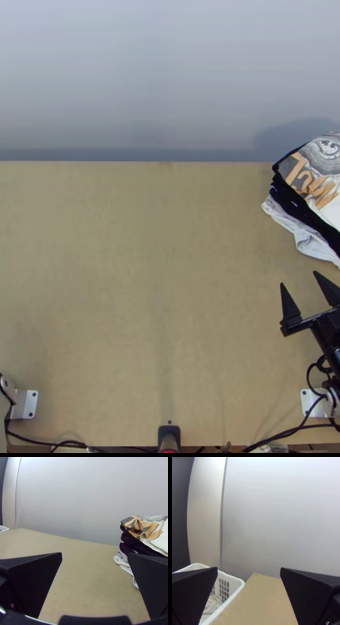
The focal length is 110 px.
### Can you tell how far the table seen at column 86, row 581 is from the camera?
Options: 29.7 cm | 19.0 cm
29.7 cm

### The spot at column 164, row 545 and the spot at column 106, row 476: how much farther off is the second one?
Options: 11.4 cm | 20.7 cm | 37.6 cm
37.6 cm

### Guess how far the spot at column 131, row 506 is from the lens.
Options: 57.4 cm | 32.5 cm
57.4 cm

### Q: distance between the spot at column 106, row 476 and the spot at column 148, row 558?
Options: 383.4 cm | 120.3 cm | 67.4 cm | 214.8 cm
67.4 cm

